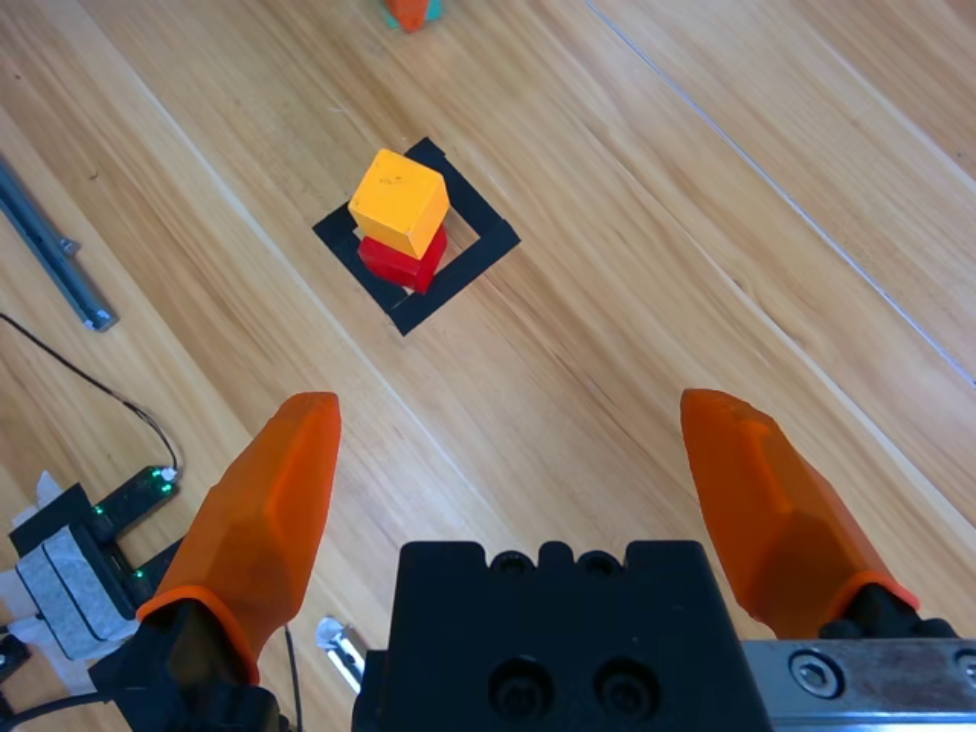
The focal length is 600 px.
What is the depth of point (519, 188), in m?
0.409
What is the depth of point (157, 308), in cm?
40.8
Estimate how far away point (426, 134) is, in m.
0.419
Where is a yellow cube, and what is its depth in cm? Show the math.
Location: (398, 206)
Edges: (360, 183), (441, 224)
Span in the image = √((441 - 360)² + (224 - 183)²) = 91 px
Real span ≈ 5.1 cm
Distance = focal length × real span / span in the image = 600 × 5.1 / 91 = 33.6 cm
